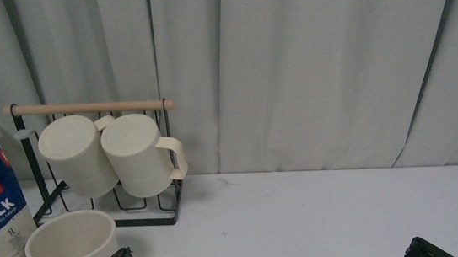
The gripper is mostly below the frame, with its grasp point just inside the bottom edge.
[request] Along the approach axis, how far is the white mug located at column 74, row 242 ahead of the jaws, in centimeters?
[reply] 24.0 centimeters.
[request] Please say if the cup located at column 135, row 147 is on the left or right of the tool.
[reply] Left.
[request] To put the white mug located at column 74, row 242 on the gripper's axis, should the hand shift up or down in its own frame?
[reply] Down.
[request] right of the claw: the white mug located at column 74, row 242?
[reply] No.
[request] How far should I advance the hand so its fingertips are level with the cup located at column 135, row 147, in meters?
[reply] 0.309 meters.
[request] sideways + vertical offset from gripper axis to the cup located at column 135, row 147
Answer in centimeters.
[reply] Left by 12.6 centimeters / down by 11.3 centimeters.
